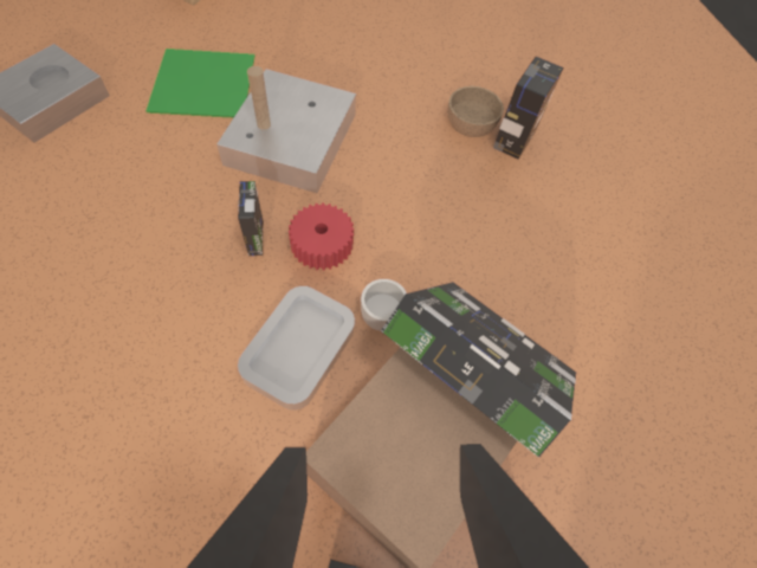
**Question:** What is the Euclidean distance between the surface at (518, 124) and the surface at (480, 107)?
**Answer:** approx. 2.9 inches

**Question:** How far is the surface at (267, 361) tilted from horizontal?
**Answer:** approx. 0 degrees

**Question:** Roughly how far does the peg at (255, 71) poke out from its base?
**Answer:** approx. 2.3 inches

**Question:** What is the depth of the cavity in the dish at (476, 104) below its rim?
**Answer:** approx. 0.6 inches

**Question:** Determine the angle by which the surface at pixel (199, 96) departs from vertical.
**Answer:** approx. 90 degrees

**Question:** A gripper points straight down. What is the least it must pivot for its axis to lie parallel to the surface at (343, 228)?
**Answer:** approx. 90 degrees

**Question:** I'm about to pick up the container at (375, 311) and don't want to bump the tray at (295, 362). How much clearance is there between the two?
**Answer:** approx. 0.3 inches

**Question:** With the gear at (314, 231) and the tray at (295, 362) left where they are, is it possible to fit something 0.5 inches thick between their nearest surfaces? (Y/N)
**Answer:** Y

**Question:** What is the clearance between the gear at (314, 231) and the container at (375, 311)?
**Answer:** approx. 1.5 inches

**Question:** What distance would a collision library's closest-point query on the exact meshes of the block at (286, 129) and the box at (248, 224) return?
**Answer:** approx. 1.8 inches

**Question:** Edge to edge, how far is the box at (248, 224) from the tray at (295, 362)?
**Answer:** approx. 1.9 inches

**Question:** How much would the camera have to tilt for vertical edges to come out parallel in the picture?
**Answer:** approx. 60 degrees

